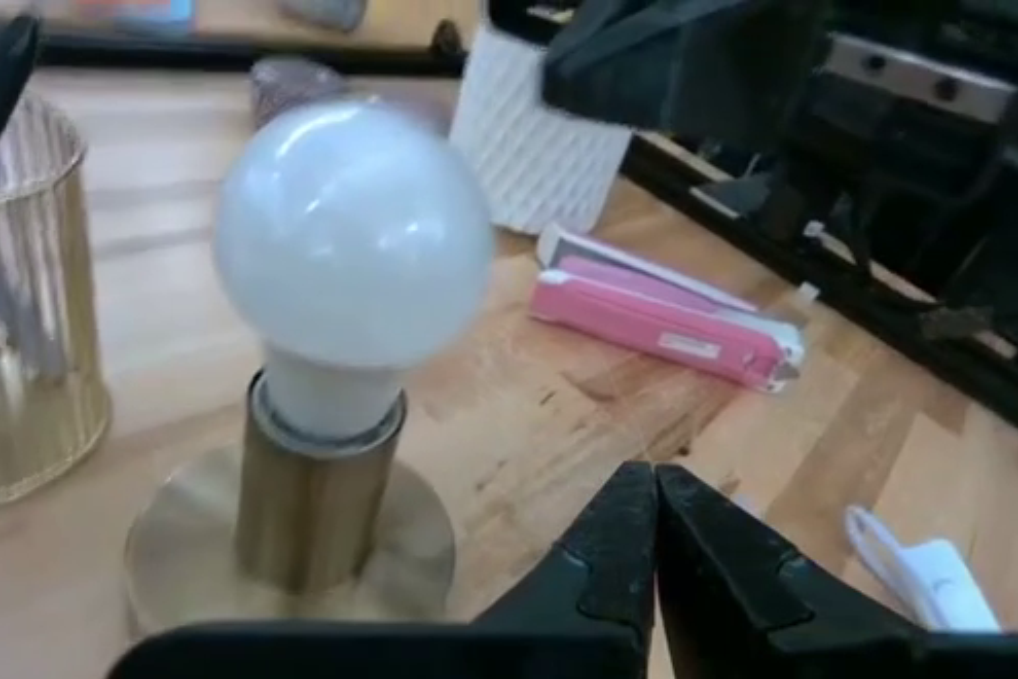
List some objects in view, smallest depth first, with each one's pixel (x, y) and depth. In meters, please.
white light bulb: [356, 241], 0.126 m
brass lamp base: [182, 566], 0.199 m
white plastic device: [930, 579], 0.303 m

